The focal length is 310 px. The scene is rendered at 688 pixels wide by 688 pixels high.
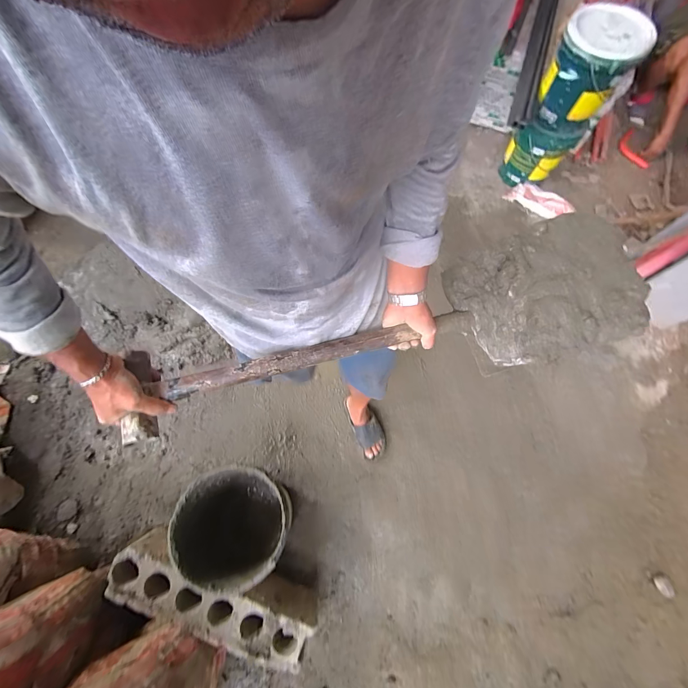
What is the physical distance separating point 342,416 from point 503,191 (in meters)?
1.541

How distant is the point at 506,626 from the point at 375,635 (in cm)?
44.1

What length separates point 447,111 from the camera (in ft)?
0.825

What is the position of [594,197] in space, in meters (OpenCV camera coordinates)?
(1.406, -0.824, 1.767)

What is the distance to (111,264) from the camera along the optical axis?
1.639 meters

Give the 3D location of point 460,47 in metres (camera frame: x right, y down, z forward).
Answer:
(0.081, -0.208, 0.220)

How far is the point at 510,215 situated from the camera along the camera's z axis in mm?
1679

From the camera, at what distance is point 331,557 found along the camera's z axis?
1118 mm

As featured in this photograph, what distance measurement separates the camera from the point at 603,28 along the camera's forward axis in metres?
1.258

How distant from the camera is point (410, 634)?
1.080 metres

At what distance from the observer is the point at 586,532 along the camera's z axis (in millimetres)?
1151

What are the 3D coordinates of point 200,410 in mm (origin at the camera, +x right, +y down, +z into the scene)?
(-580, 270, 1273)

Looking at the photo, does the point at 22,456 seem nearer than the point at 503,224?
Yes

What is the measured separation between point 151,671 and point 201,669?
6.63 inches

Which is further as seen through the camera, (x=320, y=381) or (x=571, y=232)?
(x=320, y=381)

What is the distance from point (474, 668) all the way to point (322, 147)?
1.517m

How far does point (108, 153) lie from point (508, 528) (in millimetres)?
1436

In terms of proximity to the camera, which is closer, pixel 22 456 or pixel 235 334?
pixel 235 334

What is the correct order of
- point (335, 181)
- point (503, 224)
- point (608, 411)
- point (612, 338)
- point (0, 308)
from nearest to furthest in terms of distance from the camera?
point (335, 181) < point (0, 308) < point (612, 338) < point (608, 411) < point (503, 224)

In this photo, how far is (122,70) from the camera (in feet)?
0.460

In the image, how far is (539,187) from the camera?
1729mm

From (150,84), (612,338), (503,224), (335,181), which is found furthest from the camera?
(503,224)

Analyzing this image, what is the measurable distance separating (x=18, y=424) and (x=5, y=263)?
54.32 inches
